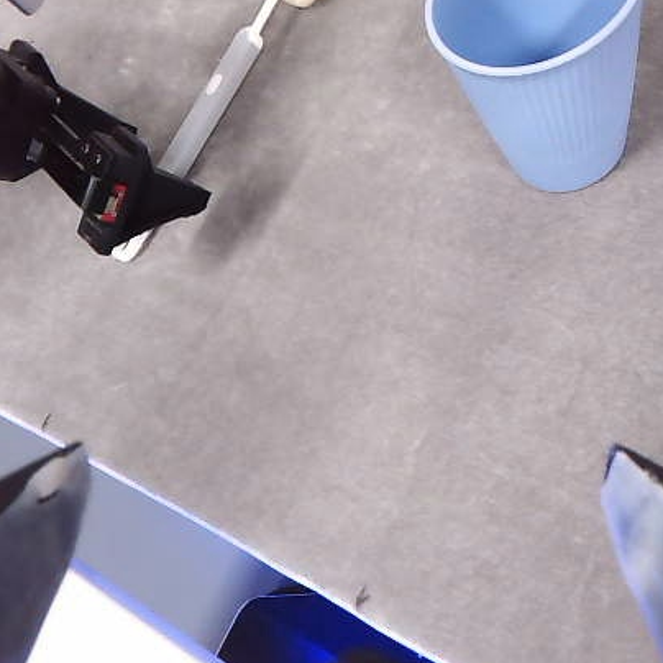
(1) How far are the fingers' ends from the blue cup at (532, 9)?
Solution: Roughly 26.3 centimeters.
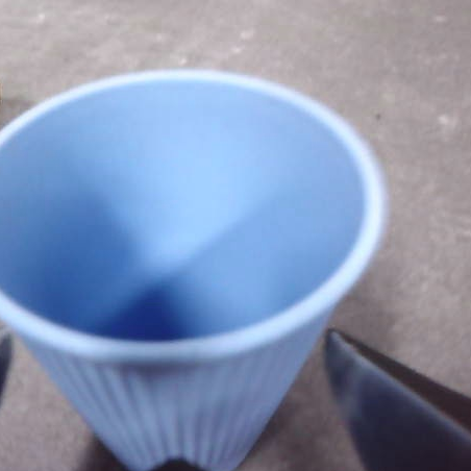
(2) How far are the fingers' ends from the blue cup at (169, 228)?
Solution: Roughly 3.4 centimeters.
